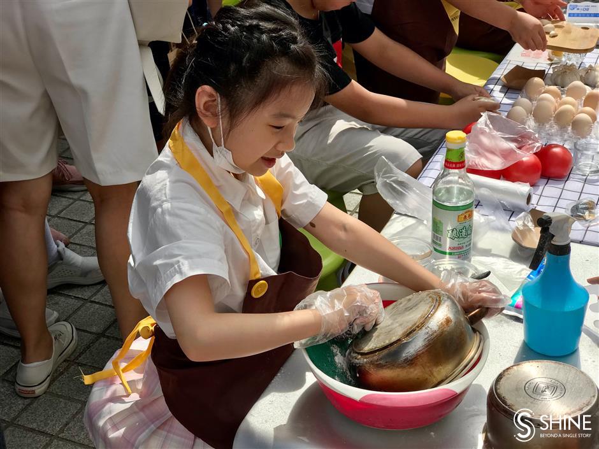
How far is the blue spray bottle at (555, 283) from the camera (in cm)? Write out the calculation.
Opposite edges: (555, 213), (555, 357)
Physical span: about 24.2 cm
Apparent span = 357 - 213 = 144 px
Focal length: about 640 px
Distance from the camera = focal length * physical span / apparent span = 640 * 24.2 / 144 = 107.6 cm
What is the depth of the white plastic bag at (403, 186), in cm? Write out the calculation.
Opposite edges: (374, 174), (431, 213)
Physical span: about 17.7 cm
Apparent span = sqrt((431 - 374)^2 + (213 - 174)^2) = 69 px
Distance from the camera = focal length * physical span / apparent span = 640 * 17.7 / 69 = 164.2 cm
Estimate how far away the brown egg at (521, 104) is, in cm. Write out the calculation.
Opposite edges: (514, 102), (532, 109)
Physical span: about 6.3 cm
Apparent span = sqrt((532 - 514)^2 + (109 - 102)^2) = 19 px
Distance from the camera = focal length * physical span / apparent span = 640 * 6.3 / 19 = 212.2 cm
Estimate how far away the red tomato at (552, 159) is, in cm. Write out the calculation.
Opposite edges: (536, 154), (572, 155)
Physical span: about 9.7 cm
Apparent span = sqrt((572 - 536)^2 + (155 - 154)^2) = 36 px
Distance from the camera = focal length * physical span / apparent span = 640 * 9.7 / 36 = 172.4 cm
